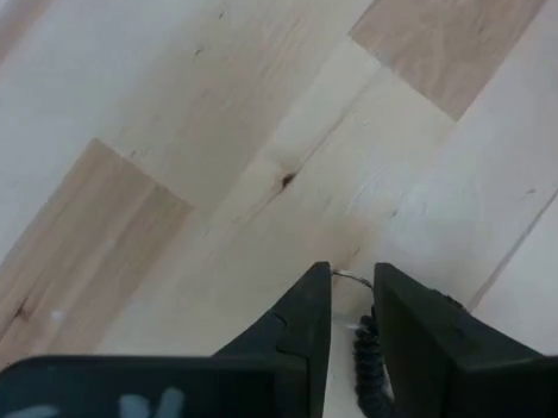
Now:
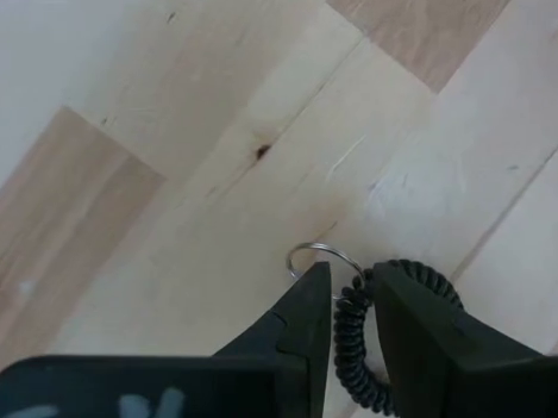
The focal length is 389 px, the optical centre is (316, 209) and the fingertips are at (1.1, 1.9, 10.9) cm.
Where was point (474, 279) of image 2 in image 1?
[491, 305]
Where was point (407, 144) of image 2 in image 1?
[427, 171]
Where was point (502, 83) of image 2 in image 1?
[518, 112]
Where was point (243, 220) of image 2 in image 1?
[268, 248]
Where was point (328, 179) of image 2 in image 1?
[351, 206]
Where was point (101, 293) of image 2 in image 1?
[131, 321]
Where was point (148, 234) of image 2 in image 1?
[176, 262]
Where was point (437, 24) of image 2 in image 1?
[454, 55]
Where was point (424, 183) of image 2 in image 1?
[443, 209]
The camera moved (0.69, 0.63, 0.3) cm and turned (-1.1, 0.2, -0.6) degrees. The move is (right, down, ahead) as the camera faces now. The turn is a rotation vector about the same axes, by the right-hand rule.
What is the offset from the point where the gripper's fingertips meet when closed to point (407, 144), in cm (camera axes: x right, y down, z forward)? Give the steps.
Match in image 1: (427, 171)
Lens distortion: small
Corrected for the turn = (427, 171) rotated by (1.1, -0.2, 0.6) degrees = (426, 165)
Disparity in y = 165 − 144 = 21 px
Pixels from centre = 165 − 209 = -44 px
Depth = (focal length × move down − pixels from centre × move ahead) ÷ disparity = (389 × 0.63 − (-44) × 0.3) ÷ 21 = (245.07 − (-13.2)) ÷ 21 = 258.27 ÷ 21 = 12.3 cm
Right of the camera = (x − centre x) × depth ÷ focal length = (407 − 316) × 12.3 ÷ 389 = 2.9 cm
Down from the camera = (y − centre y) × depth ÷ focal length = (144 − 209) × 12.3 ÷ 389 = -2.1 cm
From the fingertips = (right, down, depth) − fingertips = (2.9, -2.1, 12.3) − (1.1, 1.9, 10.9) = (1.8, -4.0, 1.4) cm
Between the fingers? no
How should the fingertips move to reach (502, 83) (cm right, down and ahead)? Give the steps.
Match in image 1: (518, 112)
Lens distortion: small
Corrected for the turn = (518, 112) rotated by (1.1, -0.2, 0.6) degrees = (518, 106)
Disparity in y = 106 − 83 = 23 px
Pixels from centre = 106 − 209 = -103 px
Depth = (focal length × move down − pixels from centre × move ahead) ÷ disparity = (389 × 0.63 − (-103) × 0.3) ÷ 23 = (245.07 − (-30.9)) ÷ 23 = 275.97 ÷ 23 = 12.0 cm
Right of the camera = (x − centre x) × depth ÷ focal length = (502 − 316) × 12.0 ÷ 389 = 5.7 cm
Down from the camera = (y − centre y) × depth ÷ focal length = (83 − 209) × 12.0 ÷ 389 = -3.9 cm
From the fingertips = (right, down, depth) − fingertips = (5.7, -3.9, 12.0) − (1.1, 1.9, 10.9) = (4.6, -5.8, 1.1) cm
Between the fingers? no
